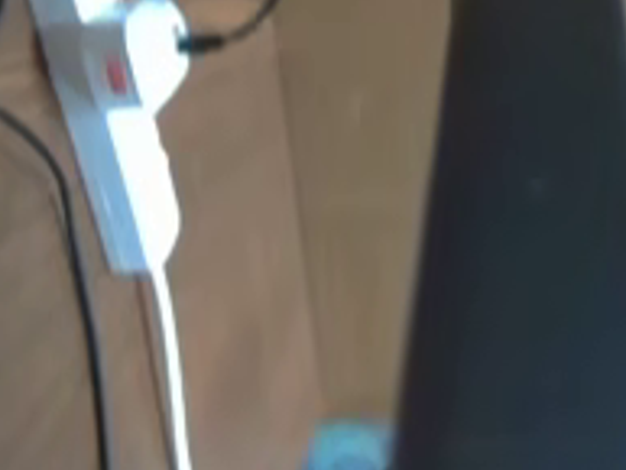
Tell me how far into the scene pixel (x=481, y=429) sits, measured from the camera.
~6.1 cm
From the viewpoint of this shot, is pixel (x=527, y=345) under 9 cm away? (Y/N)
Y
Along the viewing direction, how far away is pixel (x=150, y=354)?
~65.1 cm
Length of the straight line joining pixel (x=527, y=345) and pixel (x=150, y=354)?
~59.9 cm
